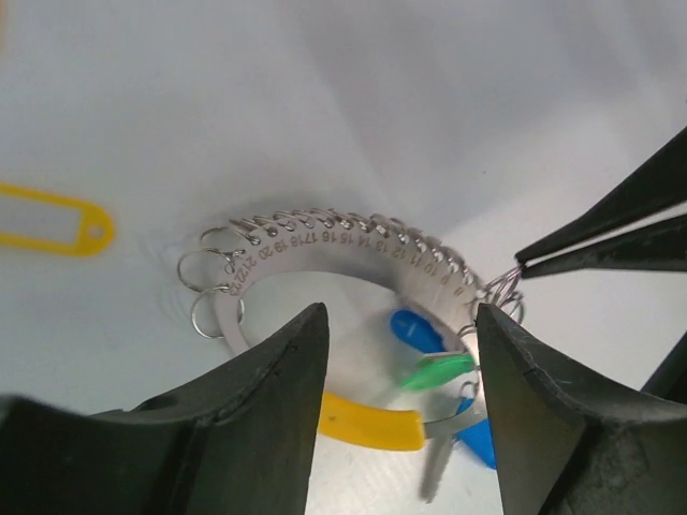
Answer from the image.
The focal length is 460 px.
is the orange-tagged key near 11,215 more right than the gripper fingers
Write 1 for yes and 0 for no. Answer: 0
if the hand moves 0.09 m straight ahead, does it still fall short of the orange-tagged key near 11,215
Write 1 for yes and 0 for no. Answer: 0
